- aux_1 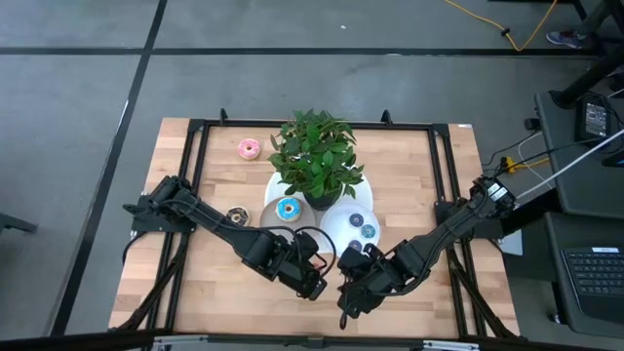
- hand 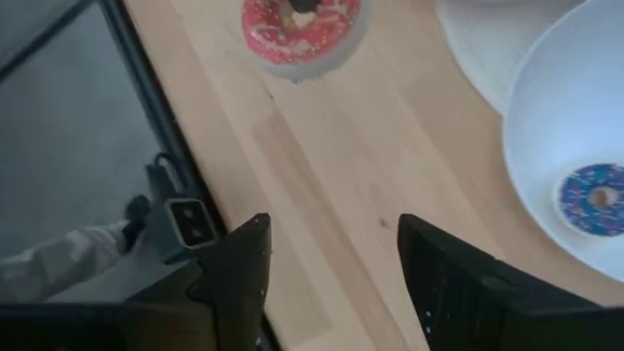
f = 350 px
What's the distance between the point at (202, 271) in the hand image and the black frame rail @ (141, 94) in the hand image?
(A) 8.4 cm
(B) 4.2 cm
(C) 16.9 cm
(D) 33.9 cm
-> (D)
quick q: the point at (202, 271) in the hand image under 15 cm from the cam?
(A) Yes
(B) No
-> (A)
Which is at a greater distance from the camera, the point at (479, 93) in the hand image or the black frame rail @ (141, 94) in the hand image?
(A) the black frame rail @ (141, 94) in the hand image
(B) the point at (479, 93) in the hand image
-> (A)
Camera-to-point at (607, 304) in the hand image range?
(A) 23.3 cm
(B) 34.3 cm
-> (A)
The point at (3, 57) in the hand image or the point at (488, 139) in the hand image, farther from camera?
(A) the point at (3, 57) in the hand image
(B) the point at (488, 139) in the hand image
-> (A)
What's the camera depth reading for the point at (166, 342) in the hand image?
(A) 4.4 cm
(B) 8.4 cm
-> (A)
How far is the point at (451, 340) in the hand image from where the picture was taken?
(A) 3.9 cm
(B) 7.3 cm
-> (B)
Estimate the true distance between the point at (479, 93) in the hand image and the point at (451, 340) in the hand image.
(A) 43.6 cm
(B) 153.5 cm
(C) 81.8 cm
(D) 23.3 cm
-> (D)
